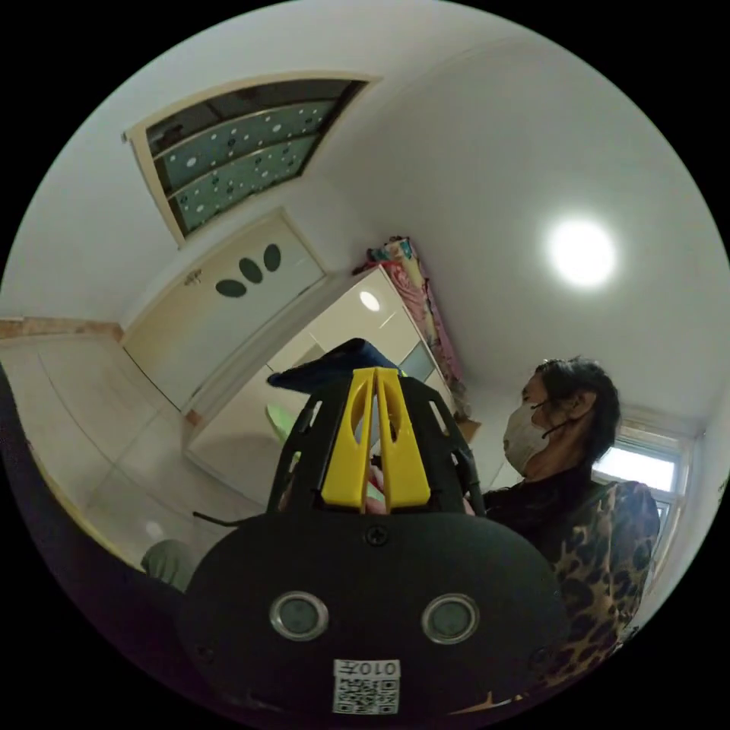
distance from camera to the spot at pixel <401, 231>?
101.7 in.

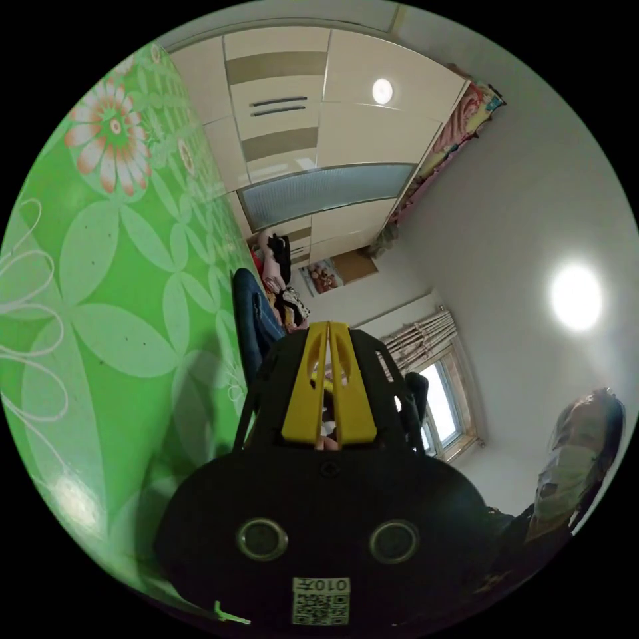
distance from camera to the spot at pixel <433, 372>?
129.3 in.

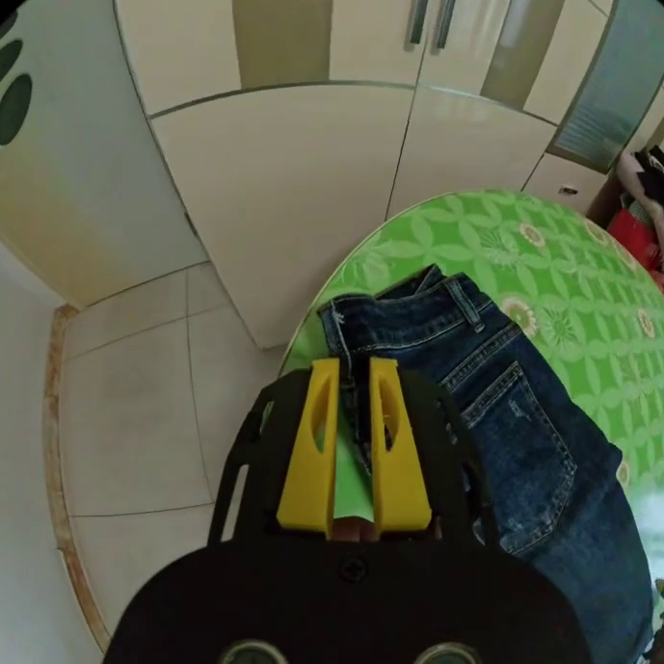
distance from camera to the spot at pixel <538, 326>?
14.8 in.

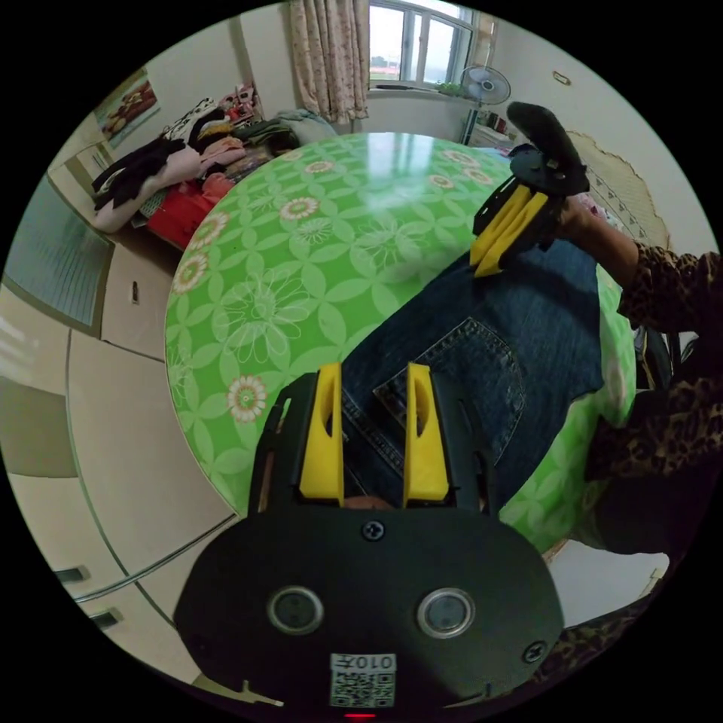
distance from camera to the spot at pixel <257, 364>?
12.5 in.

